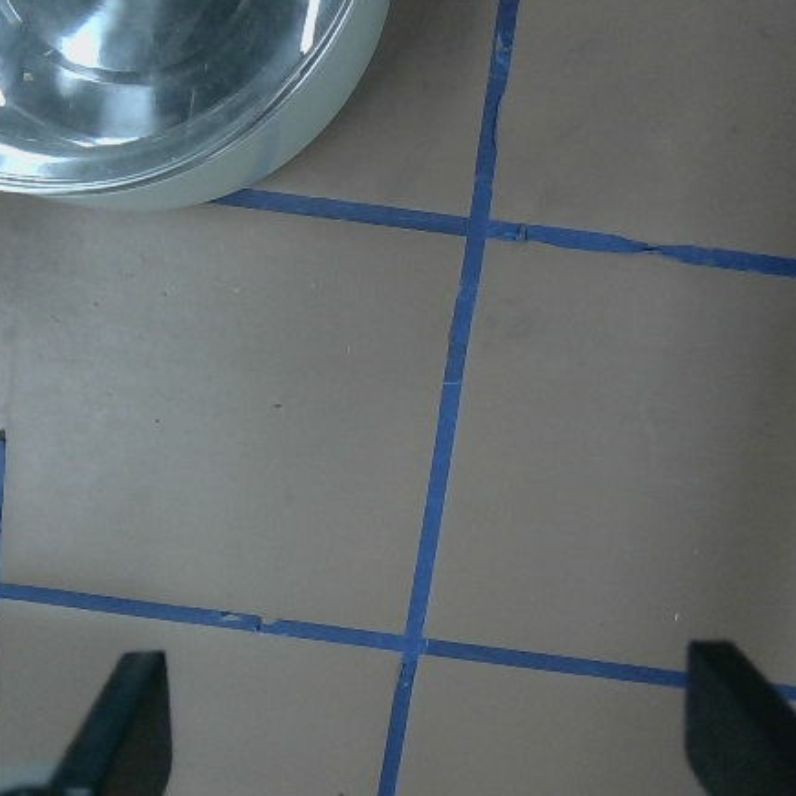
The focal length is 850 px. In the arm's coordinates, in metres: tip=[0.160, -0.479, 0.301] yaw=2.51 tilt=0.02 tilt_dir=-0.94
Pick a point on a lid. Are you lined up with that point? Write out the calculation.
Lid: pixel (11, 53)
Going straight down, the gripper lands at: (395, 405)
Gap right in the picture ≈ -0.173 m
Gap up in the picture ≈ 0.175 m
Picture right, in the arm's axes = (cos(yaw), sin(yaw)) = (cos(2.51), sin(2.51)) = (-0.807, 0.590)
Picture up, in the arm's axes = (-sin(yaw), cos(yaw)) = (-0.590, -0.807)
Move = gap right · picture right + gap up · picture up = -0.173 · (-0.807, 0.590) + 0.175 · (-0.590, -0.807) = (0.036, -0.243) m
Goal = tip + move = (0.160, -0.479) + (0.036, -0.243) = (0.196, -0.722) m
Length of the move = √(0.036² + (-0.243)²) = 0.246 m
Lined up (within 0.02 m)? 0.246 ≥ 0.02, so no
